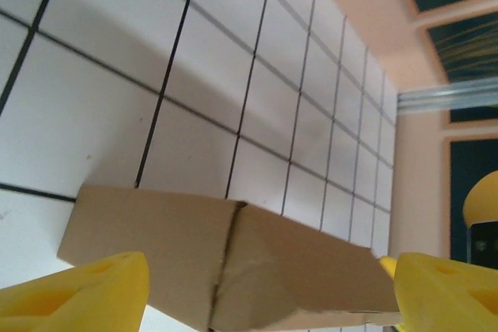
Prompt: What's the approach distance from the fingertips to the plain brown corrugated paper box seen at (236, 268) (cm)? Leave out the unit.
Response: 2.4

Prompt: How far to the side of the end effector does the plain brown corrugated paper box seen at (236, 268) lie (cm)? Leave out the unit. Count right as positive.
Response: -1.3

